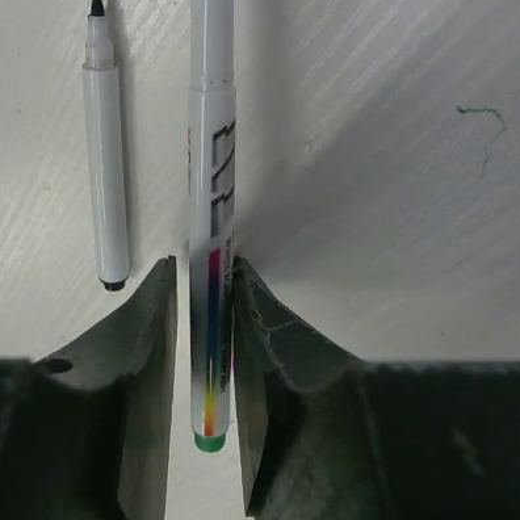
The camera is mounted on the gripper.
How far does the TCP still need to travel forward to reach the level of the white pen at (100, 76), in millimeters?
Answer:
Measured along the approach axis, the fingertips are short of the white pen at (100, 76) by 24mm.
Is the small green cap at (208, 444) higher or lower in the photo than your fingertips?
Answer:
In the photo, the small green cap at (208, 444) appears lower than the fingertips.
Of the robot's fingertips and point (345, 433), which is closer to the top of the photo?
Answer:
The robot's fingertips are nearer the top of the photo than point (345, 433).
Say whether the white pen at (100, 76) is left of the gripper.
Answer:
yes
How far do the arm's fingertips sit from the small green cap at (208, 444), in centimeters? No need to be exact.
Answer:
From the fingertips, the distance to the small green cap at (208, 444) comes to 5cm.
